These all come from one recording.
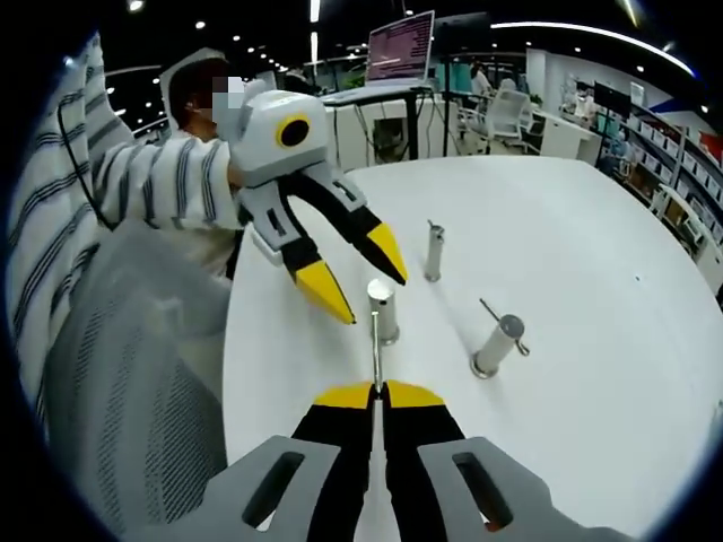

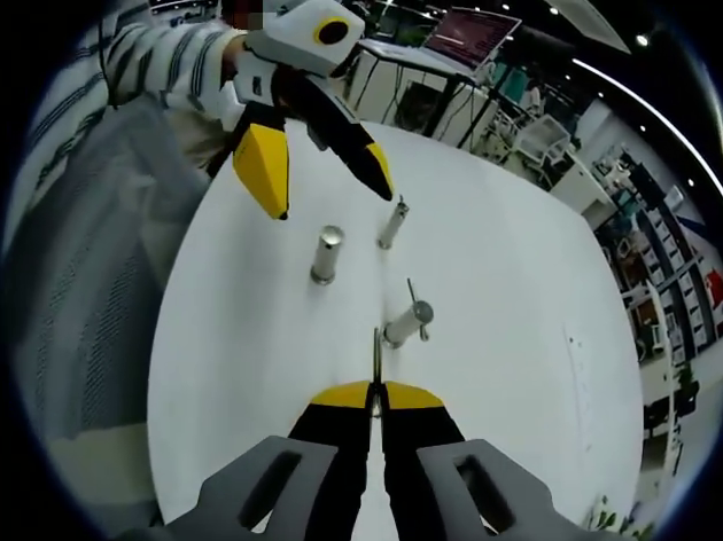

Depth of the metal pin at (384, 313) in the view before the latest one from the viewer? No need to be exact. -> The metal pin at (384, 313) in the view before the latest one has a depth from the camera of 17 cm.
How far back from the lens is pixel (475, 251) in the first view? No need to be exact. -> Pixel (475, 251) in the first view appears at a camera distance of 28 cm.
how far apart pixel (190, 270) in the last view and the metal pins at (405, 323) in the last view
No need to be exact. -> The segment joining pixel (190, 270) in the last view and the metal pins at (405, 323) in the last view has a length of 22 cm.
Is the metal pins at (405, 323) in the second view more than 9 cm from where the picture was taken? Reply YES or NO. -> YES.
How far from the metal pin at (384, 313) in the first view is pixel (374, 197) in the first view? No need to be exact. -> The segment joining pixel (374, 197) in the first view and the metal pin at (384, 313) in the first view has a length of 27 cm.
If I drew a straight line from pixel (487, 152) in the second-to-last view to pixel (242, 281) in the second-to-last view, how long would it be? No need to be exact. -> Pixel (487, 152) in the second-to-last view and pixel (242, 281) in the second-to-last view are 273 cm apart.
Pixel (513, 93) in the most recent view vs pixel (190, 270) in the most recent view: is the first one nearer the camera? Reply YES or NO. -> NO.
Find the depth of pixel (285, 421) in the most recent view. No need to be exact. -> The distance between the camera and pixel (285, 421) in the most recent view comes out to 17 cm.
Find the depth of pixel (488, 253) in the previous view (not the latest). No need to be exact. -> The estimated depth of pixel (488, 253) in the previous view (not the latest) from the camera is 27 cm.
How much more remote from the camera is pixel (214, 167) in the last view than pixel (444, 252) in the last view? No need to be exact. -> Seen from the camera, pixel (214, 167) in the last view lies further off than pixel (444, 252) in the last view by about 26 cm.
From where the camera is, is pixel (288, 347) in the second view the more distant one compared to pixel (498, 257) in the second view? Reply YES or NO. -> NO.
